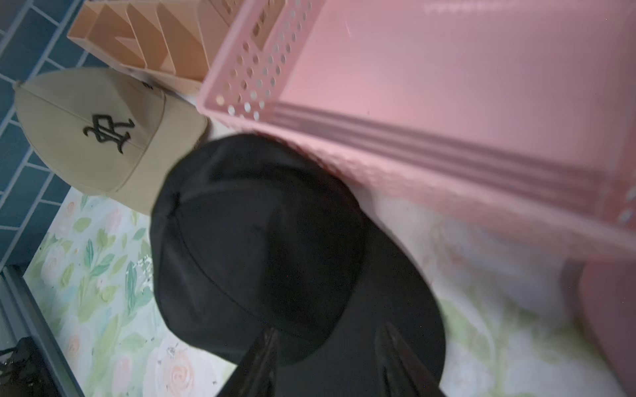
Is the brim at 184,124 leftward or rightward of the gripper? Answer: Should be left.
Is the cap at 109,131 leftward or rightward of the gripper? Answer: Should be left.
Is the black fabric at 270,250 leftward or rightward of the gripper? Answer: Should be left.
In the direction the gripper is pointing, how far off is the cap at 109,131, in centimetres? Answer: It's 24cm.
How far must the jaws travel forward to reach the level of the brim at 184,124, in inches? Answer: 11in in the pointing direction.
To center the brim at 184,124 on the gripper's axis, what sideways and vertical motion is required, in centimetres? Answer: Move the gripper 20cm left and 4cm up.
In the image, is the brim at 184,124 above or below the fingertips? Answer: The brim at 184,124 appears above the fingertips in the image.
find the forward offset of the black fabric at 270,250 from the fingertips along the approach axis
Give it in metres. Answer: The black fabric at 270,250: 0.05m.
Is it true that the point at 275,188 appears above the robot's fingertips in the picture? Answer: Yes.
